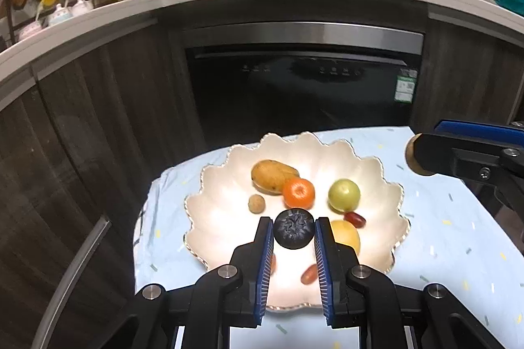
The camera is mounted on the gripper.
the green fruit seen at <342, 193> is the destination; in depth from the camera, the dark blueberry seen at <295, 224> goes farther
To place the green fruit seen at <342, 193> at the plate seen at <222, 221>, the robot would have to move it horizontally to the left in the image.
Along the camera's depth axis, the plate seen at <222, 221> relative to the dark blueberry seen at <295, 224> is farther.
